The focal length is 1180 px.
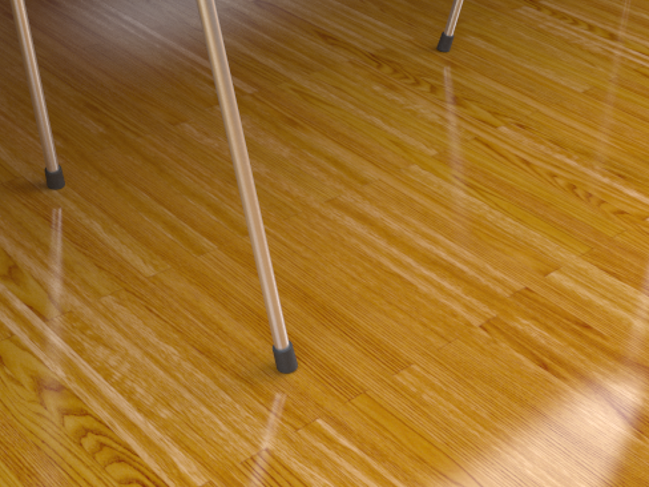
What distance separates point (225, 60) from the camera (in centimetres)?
81

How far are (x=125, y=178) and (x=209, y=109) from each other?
174mm

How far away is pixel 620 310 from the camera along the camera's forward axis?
1.06 meters

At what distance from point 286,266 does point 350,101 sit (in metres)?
0.35

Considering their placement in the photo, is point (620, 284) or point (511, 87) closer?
point (620, 284)

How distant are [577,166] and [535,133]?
80mm

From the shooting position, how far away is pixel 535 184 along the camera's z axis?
4.05 ft

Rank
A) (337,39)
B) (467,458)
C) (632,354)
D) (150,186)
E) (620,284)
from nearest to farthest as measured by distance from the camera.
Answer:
(467,458)
(632,354)
(620,284)
(150,186)
(337,39)

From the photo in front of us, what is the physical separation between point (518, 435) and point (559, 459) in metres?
0.04

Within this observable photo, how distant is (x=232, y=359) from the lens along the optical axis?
980 millimetres

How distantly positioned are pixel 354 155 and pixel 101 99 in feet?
1.01

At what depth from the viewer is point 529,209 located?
1193mm

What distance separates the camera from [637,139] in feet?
4.37

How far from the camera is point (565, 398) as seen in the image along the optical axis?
3.13 ft

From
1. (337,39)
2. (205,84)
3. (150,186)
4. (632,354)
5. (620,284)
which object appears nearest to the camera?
(632,354)

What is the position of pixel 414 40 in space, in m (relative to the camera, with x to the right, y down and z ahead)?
(0.12, -0.27, 1.53)

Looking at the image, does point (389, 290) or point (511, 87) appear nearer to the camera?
point (389, 290)

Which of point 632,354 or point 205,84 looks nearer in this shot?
point 632,354

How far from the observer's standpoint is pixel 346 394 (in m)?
0.95

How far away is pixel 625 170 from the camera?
49.9 inches

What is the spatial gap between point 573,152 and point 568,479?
20.0 inches

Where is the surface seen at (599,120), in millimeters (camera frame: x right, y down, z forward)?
(322, -144, 1364)

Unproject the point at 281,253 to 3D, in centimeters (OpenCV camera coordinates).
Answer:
(-4, 1, 111)
